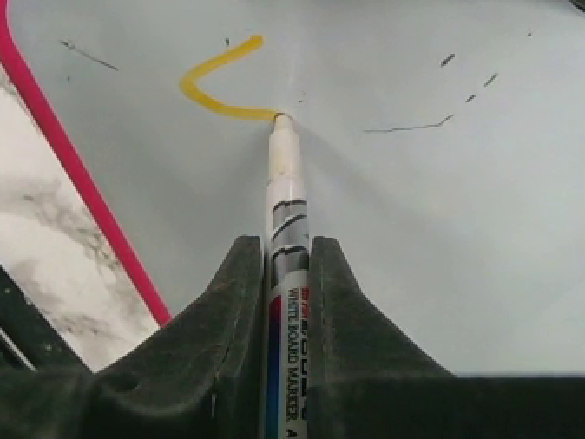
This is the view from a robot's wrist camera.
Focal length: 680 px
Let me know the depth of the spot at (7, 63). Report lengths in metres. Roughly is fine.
0.17 m
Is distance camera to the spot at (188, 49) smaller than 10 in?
Yes
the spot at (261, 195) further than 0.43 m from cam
No
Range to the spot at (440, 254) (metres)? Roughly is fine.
0.22 m
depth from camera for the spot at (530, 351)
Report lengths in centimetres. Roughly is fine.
25 cm
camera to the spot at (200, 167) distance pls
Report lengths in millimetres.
192 mm
